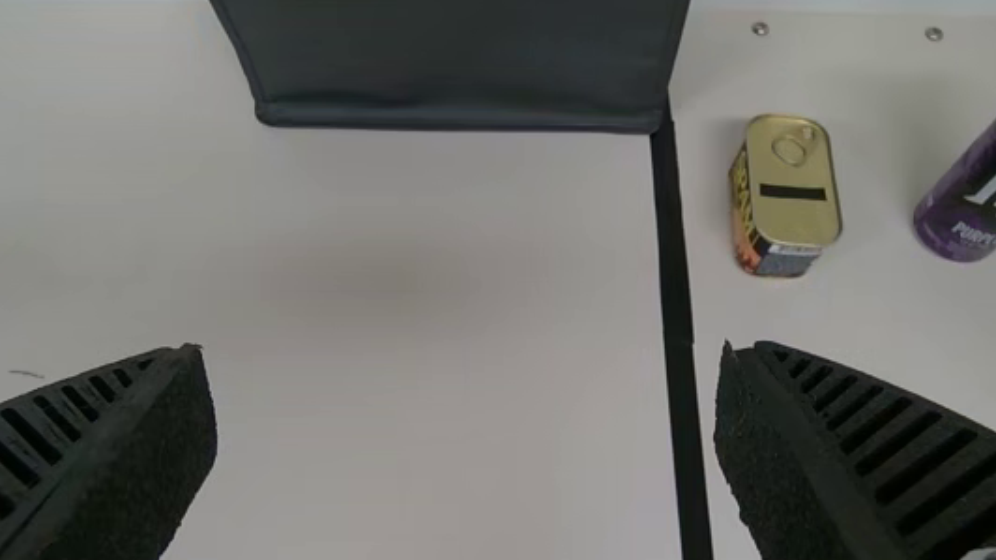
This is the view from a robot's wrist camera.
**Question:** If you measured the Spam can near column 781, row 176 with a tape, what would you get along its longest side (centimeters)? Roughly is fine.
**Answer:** 11

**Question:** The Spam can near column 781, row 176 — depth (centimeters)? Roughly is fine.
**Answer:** 47

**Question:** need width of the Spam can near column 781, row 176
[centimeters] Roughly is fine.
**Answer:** 6

